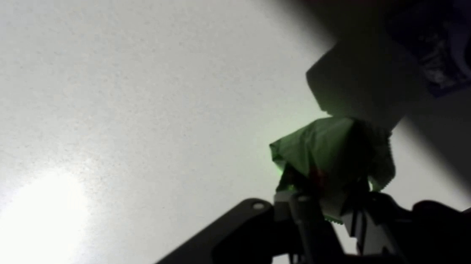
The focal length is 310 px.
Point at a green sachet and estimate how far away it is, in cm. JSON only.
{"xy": [335, 151], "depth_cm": 13.5}
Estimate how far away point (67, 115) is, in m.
0.16
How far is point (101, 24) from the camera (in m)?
0.13
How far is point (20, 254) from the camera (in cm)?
24.6
